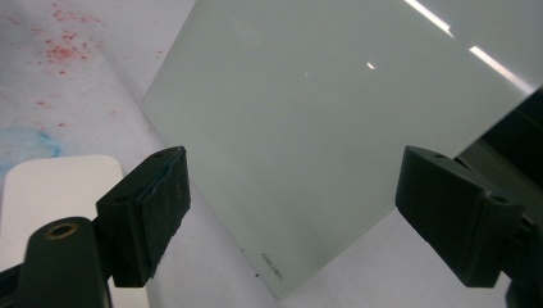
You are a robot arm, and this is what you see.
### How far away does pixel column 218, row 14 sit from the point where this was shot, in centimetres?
21.3

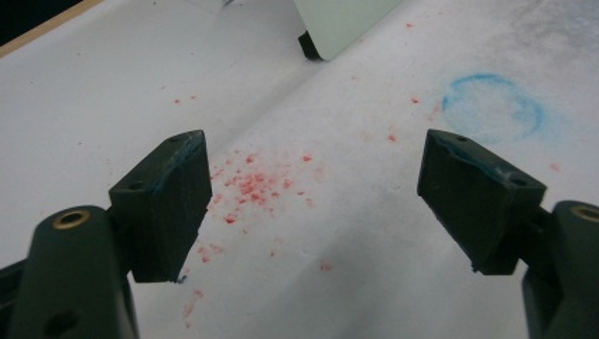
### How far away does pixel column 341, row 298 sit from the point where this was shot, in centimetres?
12.4

